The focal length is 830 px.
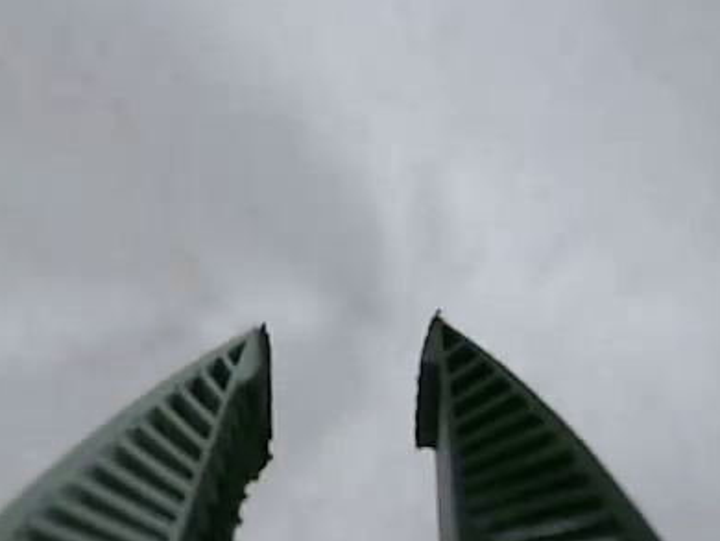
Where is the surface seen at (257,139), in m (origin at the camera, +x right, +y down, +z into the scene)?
(-0.016, -0.021, 0.131)

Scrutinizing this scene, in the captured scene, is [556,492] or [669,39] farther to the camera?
[669,39]

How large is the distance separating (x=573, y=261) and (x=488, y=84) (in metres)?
0.033

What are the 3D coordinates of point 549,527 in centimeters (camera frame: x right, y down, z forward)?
(2.0, 2.7, 9.1)

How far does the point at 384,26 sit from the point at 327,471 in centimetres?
7.5

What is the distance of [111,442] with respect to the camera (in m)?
0.097

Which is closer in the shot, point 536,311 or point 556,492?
point 556,492

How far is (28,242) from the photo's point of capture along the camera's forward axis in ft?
0.432

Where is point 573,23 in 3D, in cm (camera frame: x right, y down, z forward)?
(3.4, -3.9, 13.1)

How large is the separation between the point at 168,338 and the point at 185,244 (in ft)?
0.053

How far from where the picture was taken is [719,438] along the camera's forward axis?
0.149 m

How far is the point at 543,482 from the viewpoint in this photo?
97 mm

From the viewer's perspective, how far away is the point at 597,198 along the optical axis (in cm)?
13.8

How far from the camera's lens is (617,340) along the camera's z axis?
0.144 meters

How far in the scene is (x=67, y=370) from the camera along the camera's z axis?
0.137m

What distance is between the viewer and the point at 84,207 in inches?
5.16

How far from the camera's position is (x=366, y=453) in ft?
0.475

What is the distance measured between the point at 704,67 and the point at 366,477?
0.087 m

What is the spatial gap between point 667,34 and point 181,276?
8.7 cm

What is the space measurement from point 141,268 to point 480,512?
0.068m

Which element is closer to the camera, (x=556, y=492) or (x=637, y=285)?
(x=556, y=492)
